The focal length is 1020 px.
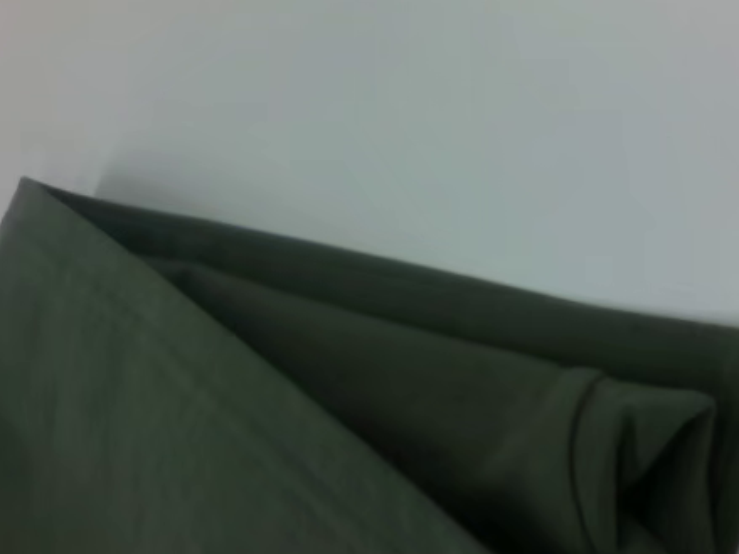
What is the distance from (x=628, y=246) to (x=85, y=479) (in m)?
0.158

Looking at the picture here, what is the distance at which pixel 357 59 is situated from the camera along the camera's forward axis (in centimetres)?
29.6

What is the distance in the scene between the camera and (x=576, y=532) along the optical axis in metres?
0.210

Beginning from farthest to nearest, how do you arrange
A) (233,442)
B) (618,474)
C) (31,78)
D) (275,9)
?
(31,78), (275,9), (233,442), (618,474)

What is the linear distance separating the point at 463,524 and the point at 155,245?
134 mm

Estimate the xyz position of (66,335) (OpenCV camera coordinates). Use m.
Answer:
(-0.087, 0.017, 0.293)

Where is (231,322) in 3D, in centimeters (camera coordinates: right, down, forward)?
(-3.7, 1.2, 27.5)

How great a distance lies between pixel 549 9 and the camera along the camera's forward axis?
26.9 centimetres

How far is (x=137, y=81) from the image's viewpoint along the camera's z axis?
1.117 feet

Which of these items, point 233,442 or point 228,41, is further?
point 228,41

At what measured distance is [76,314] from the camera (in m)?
0.292

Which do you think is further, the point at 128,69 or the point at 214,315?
the point at 128,69

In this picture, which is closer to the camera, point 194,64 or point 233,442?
point 233,442

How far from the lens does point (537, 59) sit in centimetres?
26.7

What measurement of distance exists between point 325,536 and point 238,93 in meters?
0.145

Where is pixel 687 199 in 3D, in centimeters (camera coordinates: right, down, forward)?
(7.3, -1.8, 23.6)

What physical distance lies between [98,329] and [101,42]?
118 mm

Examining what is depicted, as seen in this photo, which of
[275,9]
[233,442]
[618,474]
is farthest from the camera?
[275,9]

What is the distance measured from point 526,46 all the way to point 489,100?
0.054 ft

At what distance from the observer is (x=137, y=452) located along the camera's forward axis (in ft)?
0.888

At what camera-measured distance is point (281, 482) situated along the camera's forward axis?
244 mm

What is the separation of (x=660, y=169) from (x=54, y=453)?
180 mm

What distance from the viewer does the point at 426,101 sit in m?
0.280
